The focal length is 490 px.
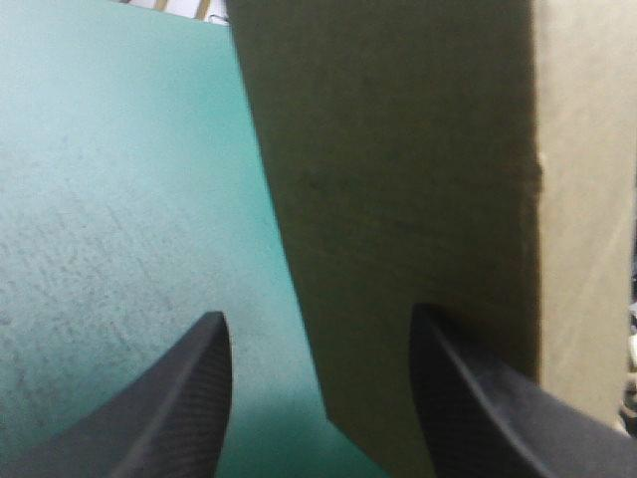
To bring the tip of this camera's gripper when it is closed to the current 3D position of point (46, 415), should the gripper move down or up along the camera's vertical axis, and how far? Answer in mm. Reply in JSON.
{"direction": "down", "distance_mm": 90}

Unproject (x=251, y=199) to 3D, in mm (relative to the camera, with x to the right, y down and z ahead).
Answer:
(-78, -18, 603)

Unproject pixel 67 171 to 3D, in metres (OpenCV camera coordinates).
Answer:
(-0.214, -0.037, 0.429)

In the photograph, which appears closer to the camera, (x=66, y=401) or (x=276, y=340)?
(x=66, y=401)

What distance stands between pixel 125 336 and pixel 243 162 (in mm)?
322

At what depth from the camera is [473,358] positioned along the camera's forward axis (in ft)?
0.293

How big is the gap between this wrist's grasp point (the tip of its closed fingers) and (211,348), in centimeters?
3.0

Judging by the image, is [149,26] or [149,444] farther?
[149,26]

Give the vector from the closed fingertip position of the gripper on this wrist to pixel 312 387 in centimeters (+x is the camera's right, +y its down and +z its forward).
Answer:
(-0.4, 13.6, 35.5)

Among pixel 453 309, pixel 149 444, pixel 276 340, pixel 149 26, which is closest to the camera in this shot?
pixel 149 444

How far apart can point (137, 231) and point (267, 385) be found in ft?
0.589

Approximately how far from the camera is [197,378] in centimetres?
9.1

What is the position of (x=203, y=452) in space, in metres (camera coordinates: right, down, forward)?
(-0.021, 0.045, 0.095)

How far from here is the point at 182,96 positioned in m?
0.645

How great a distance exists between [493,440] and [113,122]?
1.692 feet

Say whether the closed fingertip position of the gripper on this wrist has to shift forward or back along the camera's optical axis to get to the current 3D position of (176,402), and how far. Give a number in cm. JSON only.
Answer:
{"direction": "back", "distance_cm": 4.0}

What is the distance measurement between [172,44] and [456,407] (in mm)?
725

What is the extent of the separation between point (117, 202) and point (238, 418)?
0.216m

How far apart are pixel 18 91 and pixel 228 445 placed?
35.7cm

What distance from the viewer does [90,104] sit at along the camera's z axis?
506mm

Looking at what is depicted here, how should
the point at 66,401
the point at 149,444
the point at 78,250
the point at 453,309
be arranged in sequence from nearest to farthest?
the point at 149,444, the point at 453,309, the point at 66,401, the point at 78,250

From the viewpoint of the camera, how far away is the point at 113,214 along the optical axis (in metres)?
0.435

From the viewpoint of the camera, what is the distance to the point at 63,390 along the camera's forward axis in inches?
12.47

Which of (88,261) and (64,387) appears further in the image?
(88,261)

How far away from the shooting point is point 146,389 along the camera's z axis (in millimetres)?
82

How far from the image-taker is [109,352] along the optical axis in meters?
0.355

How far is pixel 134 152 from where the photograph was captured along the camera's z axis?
50.6 centimetres
